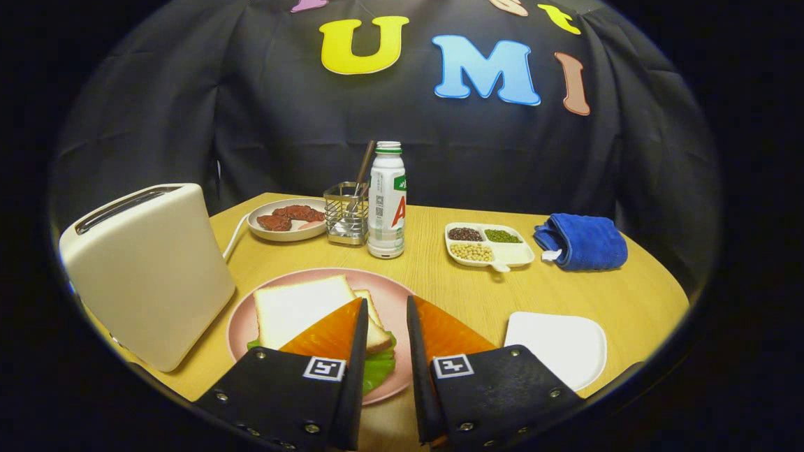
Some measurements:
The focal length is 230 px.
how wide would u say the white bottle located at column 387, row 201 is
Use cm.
Around 5.7 centimetres across.
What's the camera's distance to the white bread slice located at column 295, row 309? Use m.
It's about 0.147 metres away.
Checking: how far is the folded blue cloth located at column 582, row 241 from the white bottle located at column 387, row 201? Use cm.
Roughly 36.0 centimetres.
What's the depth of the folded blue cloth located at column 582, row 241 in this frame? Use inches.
Somewhere near 11.7 inches.
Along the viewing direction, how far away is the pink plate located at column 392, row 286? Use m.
The pink plate located at column 392, row 286 sits about 0.266 metres away.
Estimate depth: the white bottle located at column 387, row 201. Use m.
Around 0.337 metres.
